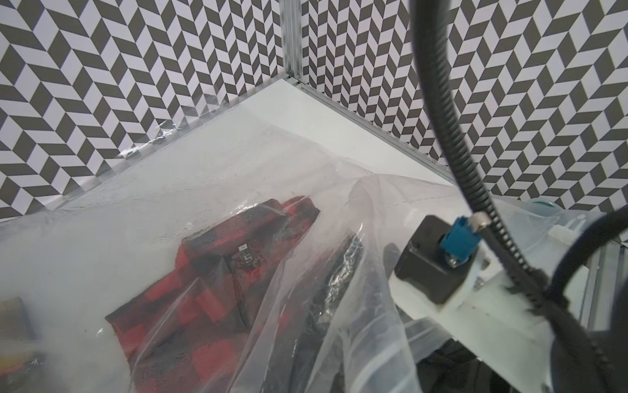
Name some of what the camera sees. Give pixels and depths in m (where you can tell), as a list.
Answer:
- folded red-and-black checked shirt (197, 310)
- vacuum bag (106, 227): 0.397 m

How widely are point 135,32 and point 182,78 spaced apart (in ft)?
0.296

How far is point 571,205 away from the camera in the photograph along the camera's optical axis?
465 mm

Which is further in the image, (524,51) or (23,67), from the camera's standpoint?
(524,51)

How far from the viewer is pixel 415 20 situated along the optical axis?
0.071 meters

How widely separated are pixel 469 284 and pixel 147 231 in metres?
0.421

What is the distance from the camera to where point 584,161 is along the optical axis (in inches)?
16.41

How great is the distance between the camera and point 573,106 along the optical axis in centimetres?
39.1

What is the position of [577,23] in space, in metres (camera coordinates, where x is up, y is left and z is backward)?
(0.211, -0.345, -0.349)

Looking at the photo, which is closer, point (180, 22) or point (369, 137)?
point (180, 22)

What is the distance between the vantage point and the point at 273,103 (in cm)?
59.0

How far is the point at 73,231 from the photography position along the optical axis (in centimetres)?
39.0

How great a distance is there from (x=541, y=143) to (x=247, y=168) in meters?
0.508

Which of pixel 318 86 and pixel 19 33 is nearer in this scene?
pixel 19 33

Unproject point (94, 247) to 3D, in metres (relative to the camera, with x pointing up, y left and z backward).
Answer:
(-0.068, 0.307, -0.377)

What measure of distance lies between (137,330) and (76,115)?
300 millimetres

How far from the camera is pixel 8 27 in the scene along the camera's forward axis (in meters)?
0.321

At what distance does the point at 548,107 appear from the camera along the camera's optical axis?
412mm
